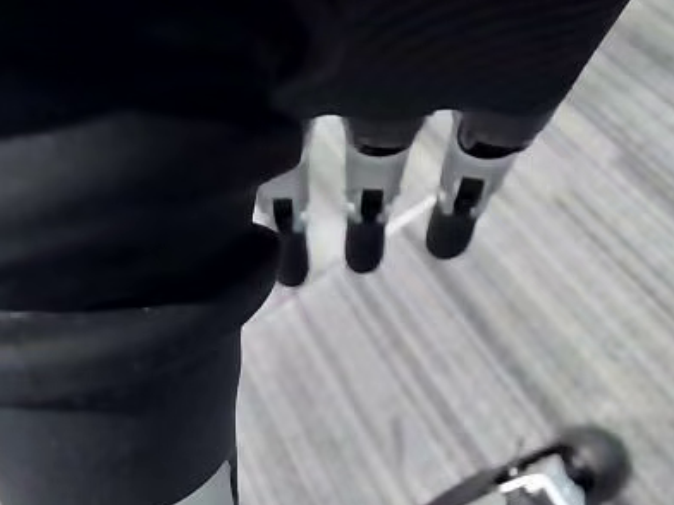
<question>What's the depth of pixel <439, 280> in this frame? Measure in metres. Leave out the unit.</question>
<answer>0.559</answer>
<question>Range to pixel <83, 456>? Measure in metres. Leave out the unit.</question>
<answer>0.061</answer>
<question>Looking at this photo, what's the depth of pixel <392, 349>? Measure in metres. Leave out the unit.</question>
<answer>0.546</answer>
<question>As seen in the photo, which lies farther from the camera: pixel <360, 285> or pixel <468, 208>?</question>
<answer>pixel <360, 285></answer>
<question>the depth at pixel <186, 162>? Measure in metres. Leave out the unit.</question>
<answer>0.050</answer>
